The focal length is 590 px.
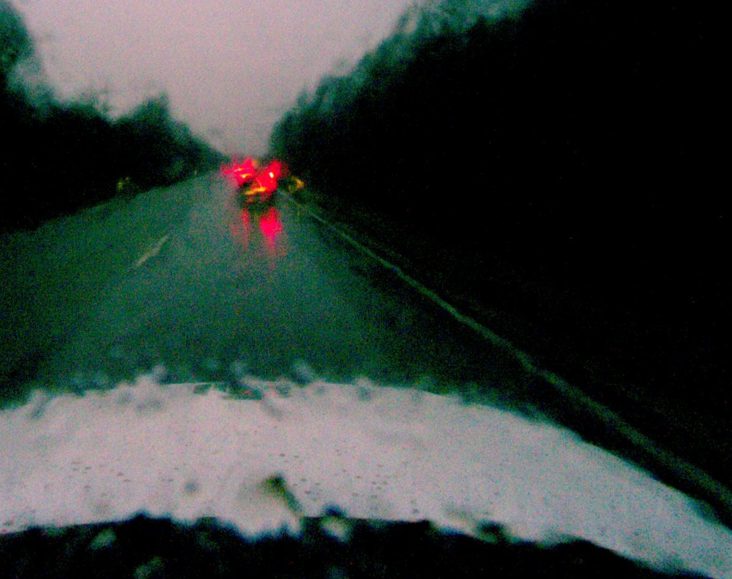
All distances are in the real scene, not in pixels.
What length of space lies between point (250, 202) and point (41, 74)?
21.4 metres

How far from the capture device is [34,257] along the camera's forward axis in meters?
9.14

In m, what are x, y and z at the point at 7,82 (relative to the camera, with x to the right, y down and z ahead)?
(-20.04, -11.07, 28.54)

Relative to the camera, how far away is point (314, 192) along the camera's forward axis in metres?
30.6

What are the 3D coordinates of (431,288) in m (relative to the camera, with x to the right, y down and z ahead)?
(0.78, -0.05, 7.99)

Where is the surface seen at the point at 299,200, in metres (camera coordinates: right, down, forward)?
(-3.49, -4.54, 30.89)

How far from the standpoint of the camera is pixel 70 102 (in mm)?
35640

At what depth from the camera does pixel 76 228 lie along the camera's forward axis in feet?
43.9

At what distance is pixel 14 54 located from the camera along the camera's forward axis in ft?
92.2

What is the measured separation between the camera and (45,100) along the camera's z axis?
92.0 ft

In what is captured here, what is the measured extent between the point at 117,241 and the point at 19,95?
22.2 m

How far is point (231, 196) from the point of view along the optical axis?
22.9 metres

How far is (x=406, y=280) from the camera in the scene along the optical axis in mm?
8331

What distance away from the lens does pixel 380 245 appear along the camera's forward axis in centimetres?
1160
